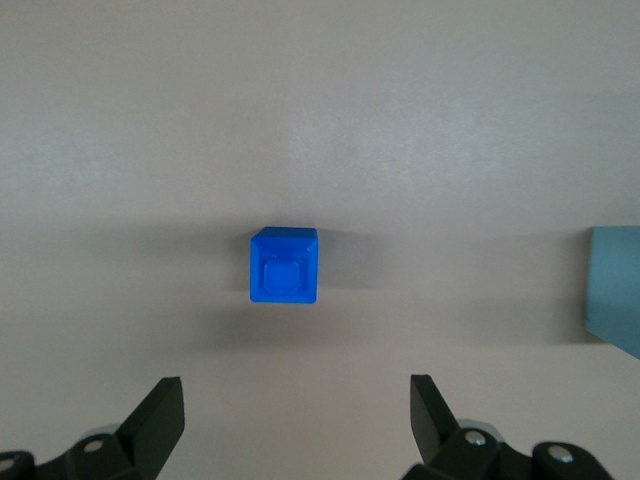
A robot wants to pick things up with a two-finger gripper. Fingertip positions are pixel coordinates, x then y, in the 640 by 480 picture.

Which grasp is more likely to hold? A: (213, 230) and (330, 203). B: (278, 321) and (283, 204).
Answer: B

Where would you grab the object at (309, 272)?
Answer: [[243, 262], [333, 265]]

